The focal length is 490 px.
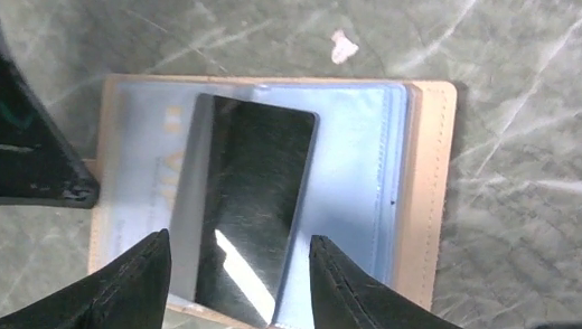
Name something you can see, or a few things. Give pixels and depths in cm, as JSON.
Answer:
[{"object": "shiny credit card", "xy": [249, 210], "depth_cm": 19.1}]

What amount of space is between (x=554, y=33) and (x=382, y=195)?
0.076 m

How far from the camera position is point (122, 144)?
0.214 metres

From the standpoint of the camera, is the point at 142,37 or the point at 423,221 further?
the point at 142,37

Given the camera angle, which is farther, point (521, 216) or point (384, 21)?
point (384, 21)

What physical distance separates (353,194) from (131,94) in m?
0.110

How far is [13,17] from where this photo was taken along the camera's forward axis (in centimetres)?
26.6

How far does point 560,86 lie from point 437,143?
4.2 centimetres

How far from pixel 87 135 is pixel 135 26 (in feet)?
0.196

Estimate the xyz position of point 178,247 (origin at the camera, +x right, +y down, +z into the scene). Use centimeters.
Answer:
(-4.8, 3.5, 20.2)

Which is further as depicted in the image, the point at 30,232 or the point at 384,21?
the point at 30,232

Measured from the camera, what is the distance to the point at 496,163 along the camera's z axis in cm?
16.9

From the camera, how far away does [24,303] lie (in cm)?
25.2

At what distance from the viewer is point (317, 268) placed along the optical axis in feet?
0.399

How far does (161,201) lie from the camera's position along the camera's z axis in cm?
20.6

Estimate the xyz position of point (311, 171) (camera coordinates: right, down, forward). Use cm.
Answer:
(0.7, 0.3, 18.2)

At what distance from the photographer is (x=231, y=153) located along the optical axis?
7.67 inches

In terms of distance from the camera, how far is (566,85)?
16.3 cm
